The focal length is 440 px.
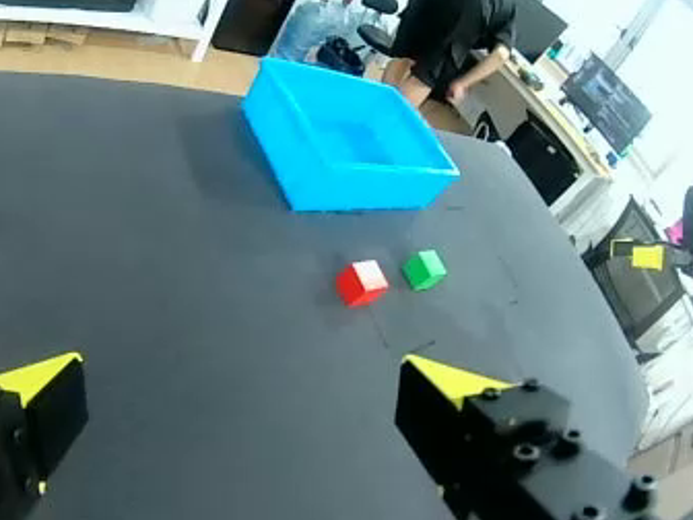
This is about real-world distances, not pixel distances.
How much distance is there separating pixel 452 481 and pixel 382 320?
0.324m

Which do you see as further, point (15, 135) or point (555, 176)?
point (555, 176)

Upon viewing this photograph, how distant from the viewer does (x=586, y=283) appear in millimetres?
809

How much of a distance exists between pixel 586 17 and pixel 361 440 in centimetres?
386.2

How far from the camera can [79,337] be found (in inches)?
9.26

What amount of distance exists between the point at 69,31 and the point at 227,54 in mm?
819

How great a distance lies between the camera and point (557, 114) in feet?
7.442

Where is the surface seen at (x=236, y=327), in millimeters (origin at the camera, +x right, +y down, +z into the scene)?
(-80, 51, 312)

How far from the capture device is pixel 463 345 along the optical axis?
45.2cm

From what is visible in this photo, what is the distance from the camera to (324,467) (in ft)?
0.948

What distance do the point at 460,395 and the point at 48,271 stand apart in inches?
10.69

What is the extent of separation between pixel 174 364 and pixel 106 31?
1879mm

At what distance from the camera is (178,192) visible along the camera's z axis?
350mm

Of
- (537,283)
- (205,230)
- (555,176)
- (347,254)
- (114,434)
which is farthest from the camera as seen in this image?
(555,176)

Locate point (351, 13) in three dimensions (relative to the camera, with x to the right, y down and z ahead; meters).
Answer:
(0.092, -1.402, 2.229)

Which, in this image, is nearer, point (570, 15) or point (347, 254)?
point (347, 254)

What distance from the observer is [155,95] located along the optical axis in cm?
40.6

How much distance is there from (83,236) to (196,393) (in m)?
0.141

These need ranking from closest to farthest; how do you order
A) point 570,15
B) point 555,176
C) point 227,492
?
point 227,492 < point 555,176 < point 570,15

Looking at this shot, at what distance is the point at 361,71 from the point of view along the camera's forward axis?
2059mm

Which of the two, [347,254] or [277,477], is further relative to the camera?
[347,254]

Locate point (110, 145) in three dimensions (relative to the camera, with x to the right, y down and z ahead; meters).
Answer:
(-0.207, -0.100, 0.334)

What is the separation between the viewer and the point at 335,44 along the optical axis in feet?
6.625
